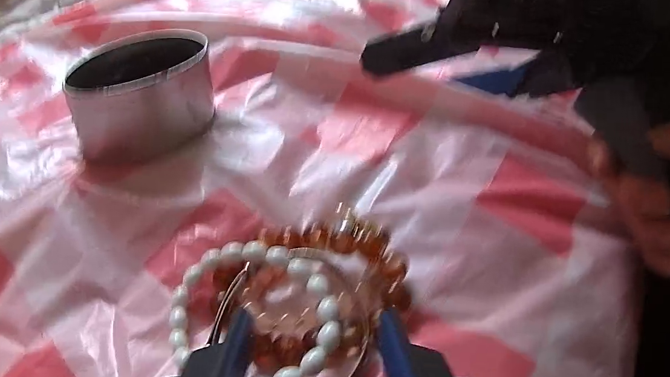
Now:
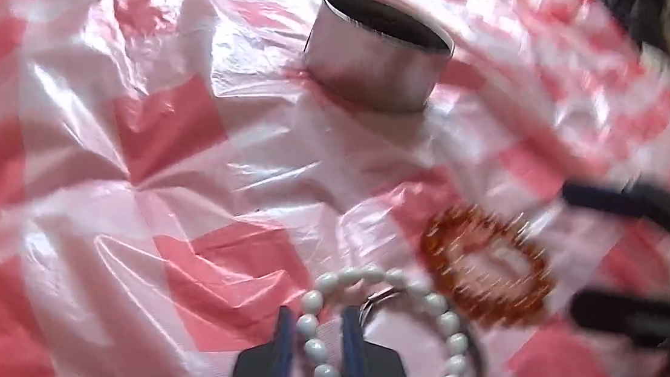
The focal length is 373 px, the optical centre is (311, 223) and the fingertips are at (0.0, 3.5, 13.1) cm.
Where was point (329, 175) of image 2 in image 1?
[97, 267]
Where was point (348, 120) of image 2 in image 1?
[108, 195]
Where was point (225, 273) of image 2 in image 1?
out of view
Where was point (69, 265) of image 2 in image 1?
out of view
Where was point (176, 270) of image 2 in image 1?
out of view
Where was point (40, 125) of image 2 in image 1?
out of view
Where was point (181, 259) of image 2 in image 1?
out of view
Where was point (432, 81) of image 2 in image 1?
[196, 97]
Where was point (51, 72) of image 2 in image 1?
out of view
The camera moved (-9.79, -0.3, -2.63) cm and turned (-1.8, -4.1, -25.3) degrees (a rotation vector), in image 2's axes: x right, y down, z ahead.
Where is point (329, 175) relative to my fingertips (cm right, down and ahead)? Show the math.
Match in image 1: (97, 267)
Lens distortion: too large to triangulate
Depth ≈ 18.7 cm
Right of the camera = (x − centre x) × depth / focal length = (329 − 311) × 18.7 / 373 = 0.9 cm
Down from the camera = (y − centre y) × depth / focal length = (175 − 223) × 18.7 / 373 = -2.4 cm
From the fingertips = (right, down, depth) − fingertips = (0.9, -2.4, 18.7) − (0.0, 3.5, 13.1) = (0.9, -5.9, 5.6) cm
Between the fingers? no
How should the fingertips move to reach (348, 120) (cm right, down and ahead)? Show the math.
Match in image 1: (108, 195)
Lens distortion: too large to triangulate
Depth ≈ 21.0 cm
Right of the camera ≈ 2.1 cm
Down from the camera ≈ -6.0 cm
From the fingertips = (right, down, depth) − fingertips = (2.1, -6.0, 21.0) − (0.0, 3.5, 13.1) = (2.1, -9.5, 7.9) cm
Between the fingers? no
